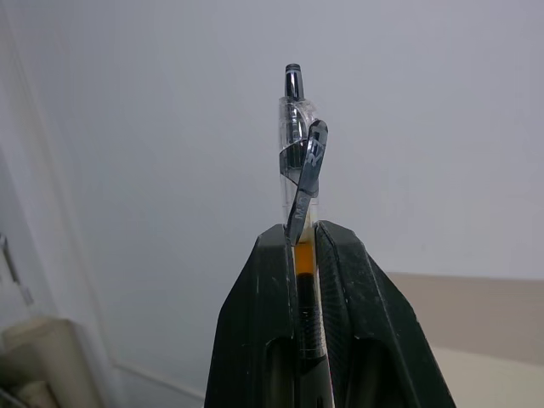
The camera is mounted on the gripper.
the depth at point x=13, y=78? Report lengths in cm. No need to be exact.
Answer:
Depth: 91 cm.
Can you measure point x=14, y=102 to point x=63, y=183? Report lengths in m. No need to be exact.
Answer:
Around 0.25 m, point to point.
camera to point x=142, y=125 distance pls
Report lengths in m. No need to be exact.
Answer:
Looks like 0.78 m.
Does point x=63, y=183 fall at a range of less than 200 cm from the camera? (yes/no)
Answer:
yes
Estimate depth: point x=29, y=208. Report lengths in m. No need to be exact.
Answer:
It's 0.97 m away.
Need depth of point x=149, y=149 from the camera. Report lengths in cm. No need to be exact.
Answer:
It's about 79 cm away.
